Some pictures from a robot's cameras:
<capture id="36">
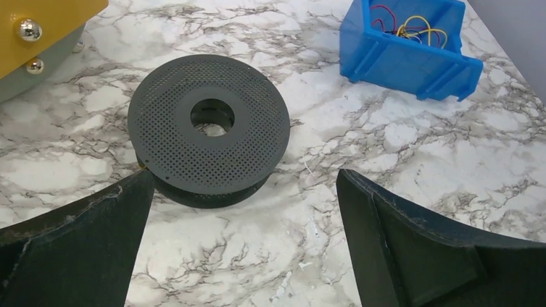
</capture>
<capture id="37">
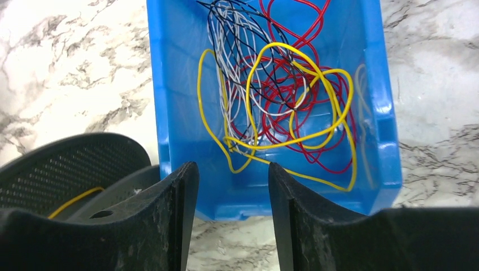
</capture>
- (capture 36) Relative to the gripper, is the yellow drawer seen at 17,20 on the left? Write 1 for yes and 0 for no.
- 1
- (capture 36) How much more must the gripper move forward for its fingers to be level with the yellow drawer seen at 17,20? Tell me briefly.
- Around 0.20 m forward.
